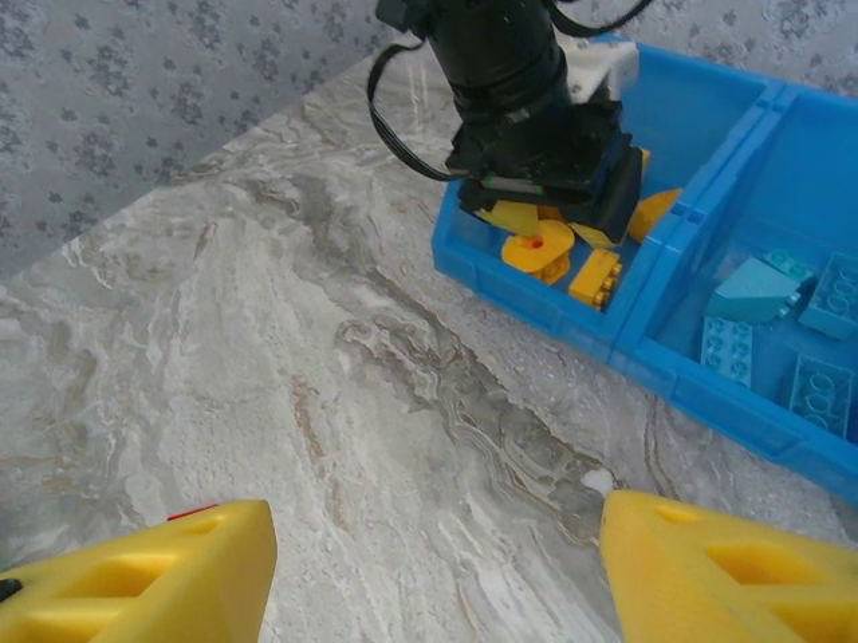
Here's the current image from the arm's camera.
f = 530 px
the blue brick seen at (x=758, y=294) depth (from camera) = 36 centimeters
sideways move to the blue lego seen at (x=829, y=314) = 28 centimeters right
camera depth of the blue lego seen at (x=829, y=314) = 36 centimeters
